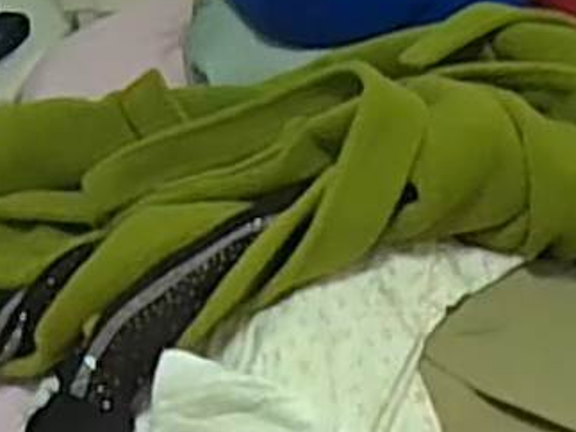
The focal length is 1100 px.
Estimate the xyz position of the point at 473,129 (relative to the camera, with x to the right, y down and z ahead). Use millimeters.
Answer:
(131, -61, 766)

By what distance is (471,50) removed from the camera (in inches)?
38.28

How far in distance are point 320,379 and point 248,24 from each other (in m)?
0.695

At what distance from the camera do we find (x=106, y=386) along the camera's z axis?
28.80 inches

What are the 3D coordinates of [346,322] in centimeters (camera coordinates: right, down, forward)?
(3.9, 7.0, 73.6)

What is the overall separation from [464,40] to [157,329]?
409 millimetres

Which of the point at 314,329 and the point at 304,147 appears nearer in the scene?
the point at 314,329

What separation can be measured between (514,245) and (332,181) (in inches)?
6.13

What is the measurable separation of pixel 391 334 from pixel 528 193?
14.5 cm

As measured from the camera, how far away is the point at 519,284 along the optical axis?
79.0 centimetres

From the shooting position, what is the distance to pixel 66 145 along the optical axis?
115.7 cm

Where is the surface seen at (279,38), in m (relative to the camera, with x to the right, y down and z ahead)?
(-0.011, -0.211, 1.298)

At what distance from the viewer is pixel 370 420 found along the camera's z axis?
0.704 meters

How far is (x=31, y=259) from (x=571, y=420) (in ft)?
1.905

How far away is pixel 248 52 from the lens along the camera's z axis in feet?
4.331

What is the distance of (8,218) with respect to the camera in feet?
3.669

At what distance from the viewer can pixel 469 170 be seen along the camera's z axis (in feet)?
2.470

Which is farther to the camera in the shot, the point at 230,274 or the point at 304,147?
the point at 304,147

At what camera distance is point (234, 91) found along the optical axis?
104.4 cm

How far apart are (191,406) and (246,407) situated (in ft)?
0.106
